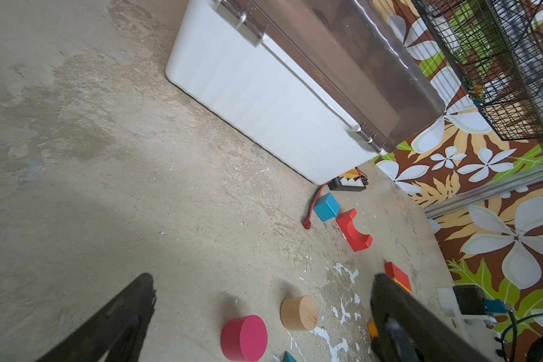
Say the depth of the tan cylinder located at 298,310. Measure in m. Just the number.
Answer: 0.230
Need to know the nearer one: the pink cylinder located at 243,336 or the teal block located at 327,206.
Answer: pink cylinder
How far off is the red block located at 360,240 from whoever took this picture in m? Just the number.
Answer: 0.392
Please give distance of the teal block located at 327,206 from the tan cylinder located at 298,310. Measure in m. Just the number.
Answer: 0.169
